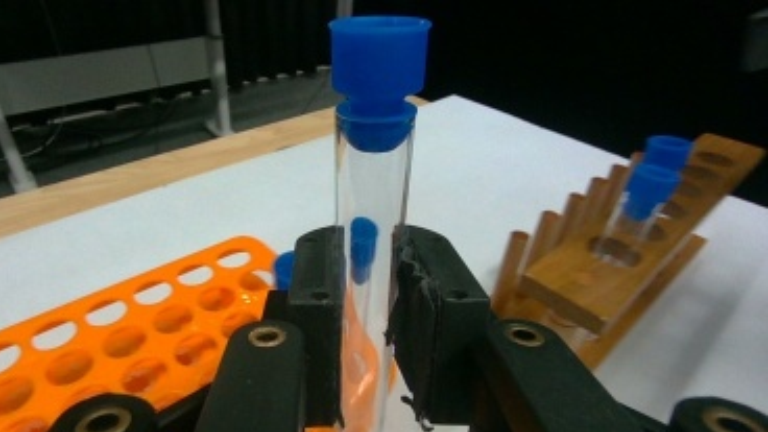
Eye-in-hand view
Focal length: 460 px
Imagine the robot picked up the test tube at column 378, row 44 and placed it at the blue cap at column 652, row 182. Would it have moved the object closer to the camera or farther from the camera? farther
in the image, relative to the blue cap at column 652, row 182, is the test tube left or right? left
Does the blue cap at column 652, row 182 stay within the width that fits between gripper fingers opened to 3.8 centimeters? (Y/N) Y.
